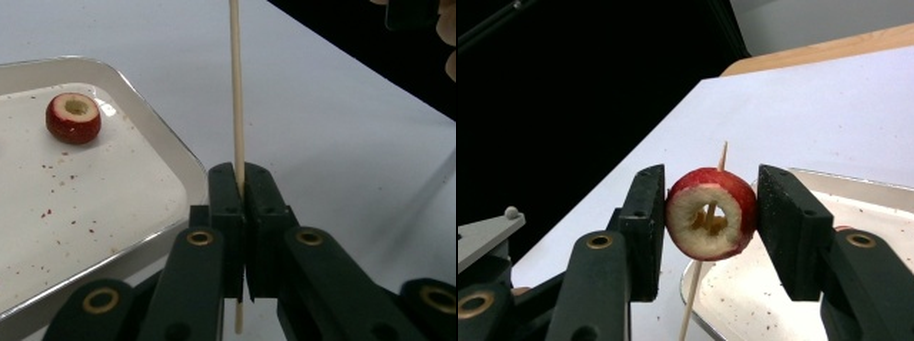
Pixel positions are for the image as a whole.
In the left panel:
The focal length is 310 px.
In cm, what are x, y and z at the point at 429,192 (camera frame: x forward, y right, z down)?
(26.7, 16.5, 1.8)

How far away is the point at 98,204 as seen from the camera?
159 mm

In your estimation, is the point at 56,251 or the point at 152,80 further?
the point at 152,80

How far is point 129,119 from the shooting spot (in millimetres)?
210

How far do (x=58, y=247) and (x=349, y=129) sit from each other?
0.259 meters

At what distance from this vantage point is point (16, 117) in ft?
0.588

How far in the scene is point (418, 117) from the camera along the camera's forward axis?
0.354m

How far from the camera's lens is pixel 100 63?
21.6cm

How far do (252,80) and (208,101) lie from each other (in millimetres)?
68

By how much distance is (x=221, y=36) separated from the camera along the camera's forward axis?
1.144 feet

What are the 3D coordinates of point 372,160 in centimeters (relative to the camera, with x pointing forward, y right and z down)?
(27.2, 12.2, -0.9)

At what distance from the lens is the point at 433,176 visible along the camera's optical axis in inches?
11.19

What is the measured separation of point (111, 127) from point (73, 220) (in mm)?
73

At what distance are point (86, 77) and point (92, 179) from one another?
0.092m

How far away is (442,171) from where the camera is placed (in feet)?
0.962

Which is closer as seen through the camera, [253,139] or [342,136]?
[253,139]

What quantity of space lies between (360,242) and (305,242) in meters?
0.154

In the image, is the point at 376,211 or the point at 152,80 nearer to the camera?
the point at 376,211

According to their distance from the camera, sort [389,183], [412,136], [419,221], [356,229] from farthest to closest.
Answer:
[412,136], [389,183], [419,221], [356,229]

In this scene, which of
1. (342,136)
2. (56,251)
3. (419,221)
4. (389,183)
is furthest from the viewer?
(342,136)

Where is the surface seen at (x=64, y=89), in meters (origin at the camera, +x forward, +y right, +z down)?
(0.210, -0.115, -0.058)

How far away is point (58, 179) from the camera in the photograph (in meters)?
0.161

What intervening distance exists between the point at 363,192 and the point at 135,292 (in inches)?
8.57
